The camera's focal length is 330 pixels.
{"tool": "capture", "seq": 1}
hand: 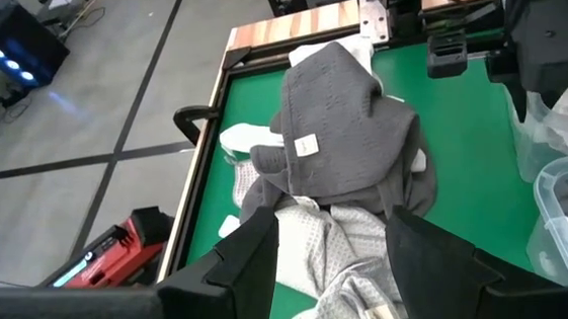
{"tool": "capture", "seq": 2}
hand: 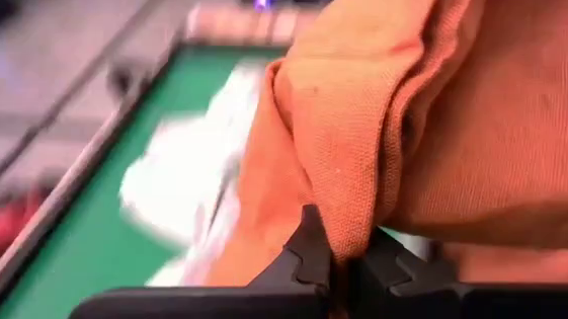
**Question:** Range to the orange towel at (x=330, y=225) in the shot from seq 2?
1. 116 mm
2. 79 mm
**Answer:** 2.

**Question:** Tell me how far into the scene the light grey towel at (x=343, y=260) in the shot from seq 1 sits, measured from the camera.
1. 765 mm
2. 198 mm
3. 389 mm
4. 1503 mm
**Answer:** 3.

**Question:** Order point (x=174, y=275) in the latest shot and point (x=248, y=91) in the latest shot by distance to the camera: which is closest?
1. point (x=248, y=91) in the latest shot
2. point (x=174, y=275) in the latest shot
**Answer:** 2.

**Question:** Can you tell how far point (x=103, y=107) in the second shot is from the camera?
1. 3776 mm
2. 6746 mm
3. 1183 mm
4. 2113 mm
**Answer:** 4.

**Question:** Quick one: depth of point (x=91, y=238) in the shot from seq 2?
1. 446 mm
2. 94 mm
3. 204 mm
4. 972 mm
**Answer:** 1.

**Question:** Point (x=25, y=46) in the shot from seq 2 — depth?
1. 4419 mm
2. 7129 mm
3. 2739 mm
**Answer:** 3.

